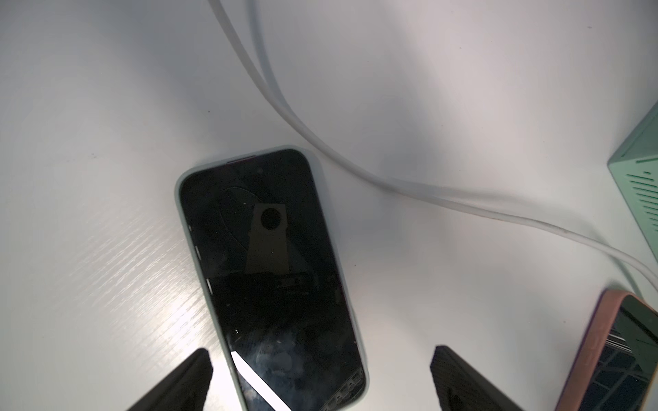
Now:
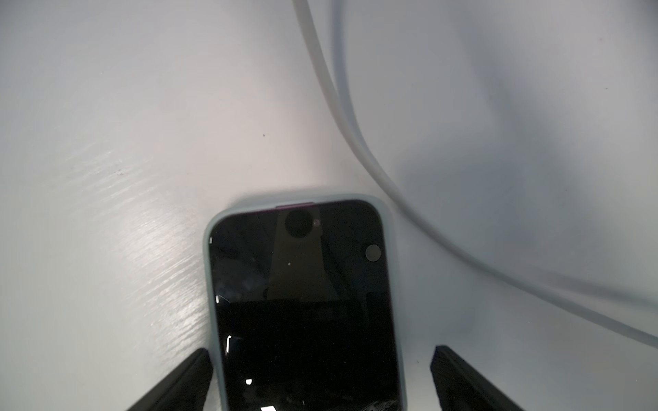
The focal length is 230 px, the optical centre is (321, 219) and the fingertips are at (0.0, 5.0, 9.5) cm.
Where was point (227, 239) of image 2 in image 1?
[192, 192]
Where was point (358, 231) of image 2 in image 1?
[294, 174]
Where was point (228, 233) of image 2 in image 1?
[193, 188]
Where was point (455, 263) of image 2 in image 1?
[371, 189]
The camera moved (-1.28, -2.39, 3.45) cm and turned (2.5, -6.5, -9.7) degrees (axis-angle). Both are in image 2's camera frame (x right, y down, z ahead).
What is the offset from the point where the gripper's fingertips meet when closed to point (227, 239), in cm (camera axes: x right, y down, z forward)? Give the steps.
Same point in image 1: (192, 192)
Lens distortion: small, but non-square pixels can throw off triangulation
Depth by eye ≈ 8.8 cm
Right of the camera = (x − centre x) × depth ÷ focal length = (227 − 321) × 8.8 ÷ 230 = -3.6 cm
Down from the camera = (y − centre y) × depth ÷ focal length = (239 − 219) × 8.8 ÷ 230 = 0.8 cm
Offset = (right, down, depth) − fingertips = (-3.6, 0.8, 8.8) − (0.0, 5.0, 9.5) = (-3.6, -4.2, -0.7) cm
Between the fingers? no
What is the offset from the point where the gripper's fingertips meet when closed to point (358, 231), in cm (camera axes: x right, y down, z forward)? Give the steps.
Same point in image 1: (294, 174)
Lens distortion: small
Without the rotation = (294, 174) rotated by (-2.5, 6.5, 9.7) degrees = (327, 183)
Shift in y = 183 − 231 = -48 px
Pixels from centre = 183 − 219 = -36 px
Depth = (focal length × move down − pixels from centre × move ahead) ÷ shift = (230 × (-2.39) − (-36) × 3.45) ÷ (-48) = (-549.7 − (-124.2)) ÷ (-48) = -425.5 ÷ (-48) = 8.9 cm
Right of the camera = (x − centre x) × depth ÷ focal length = (358 − 321) × 8.9 ÷ 230 = 1.4 cm
Down from the camera = (y − centre y) × depth ÷ focal length = (231 − 219) × 8.9 ÷ 230 = 0.5 cm
Offset = (right, down, depth) − fingertips = (1.4, 0.5, 8.9) − (0.0, 5.0, 9.5) = (1.4, -4.5, -0.6) cm
Between the fingers? no
